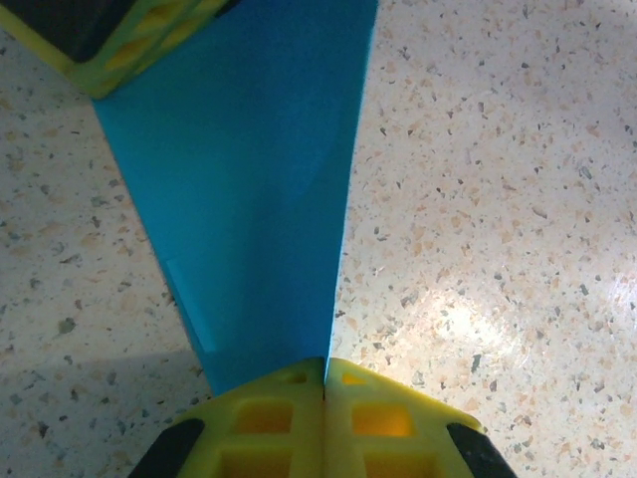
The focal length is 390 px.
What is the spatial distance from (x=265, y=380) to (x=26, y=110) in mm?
87

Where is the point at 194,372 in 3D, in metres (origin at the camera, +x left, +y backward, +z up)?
(0.031, -0.096, -0.033)

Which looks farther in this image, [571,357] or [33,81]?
[571,357]

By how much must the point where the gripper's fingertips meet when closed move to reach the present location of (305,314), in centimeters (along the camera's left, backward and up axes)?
(0.5, -0.8, 1.5)

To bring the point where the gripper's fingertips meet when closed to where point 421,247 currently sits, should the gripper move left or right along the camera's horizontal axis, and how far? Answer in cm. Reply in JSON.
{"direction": "right", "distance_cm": 3.0}

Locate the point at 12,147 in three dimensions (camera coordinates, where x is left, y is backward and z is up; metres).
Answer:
(0.074, -0.092, 0.022)

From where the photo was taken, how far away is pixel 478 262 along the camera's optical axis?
12.1 cm

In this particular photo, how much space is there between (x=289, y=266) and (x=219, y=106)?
0.153 ft

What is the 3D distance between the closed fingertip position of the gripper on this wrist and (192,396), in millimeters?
33

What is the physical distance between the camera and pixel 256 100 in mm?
106

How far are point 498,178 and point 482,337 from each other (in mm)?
51

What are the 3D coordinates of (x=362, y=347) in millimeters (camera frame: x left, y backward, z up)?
(-12, -108, -30)

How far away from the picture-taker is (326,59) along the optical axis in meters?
0.11

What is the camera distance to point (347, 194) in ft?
0.37

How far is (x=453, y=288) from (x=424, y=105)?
5.8 centimetres

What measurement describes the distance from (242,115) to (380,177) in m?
0.04

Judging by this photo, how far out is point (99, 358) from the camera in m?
0.09

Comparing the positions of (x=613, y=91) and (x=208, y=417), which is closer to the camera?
(x=208, y=417)

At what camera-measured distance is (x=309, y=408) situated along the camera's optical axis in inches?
2.67

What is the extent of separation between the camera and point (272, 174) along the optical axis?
105mm

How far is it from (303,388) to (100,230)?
63 mm

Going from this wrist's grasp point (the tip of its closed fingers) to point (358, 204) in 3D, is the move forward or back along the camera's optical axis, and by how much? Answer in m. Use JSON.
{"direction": "forward", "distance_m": 0.020}

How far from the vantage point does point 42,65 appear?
0.315 feet

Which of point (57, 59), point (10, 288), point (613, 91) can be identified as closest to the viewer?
point (57, 59)

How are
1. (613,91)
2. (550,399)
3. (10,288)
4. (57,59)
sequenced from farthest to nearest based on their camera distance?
1. (613,91)
2. (550,399)
3. (10,288)
4. (57,59)

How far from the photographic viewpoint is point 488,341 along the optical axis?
11.8 cm

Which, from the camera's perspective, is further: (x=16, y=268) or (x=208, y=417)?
(x=16, y=268)
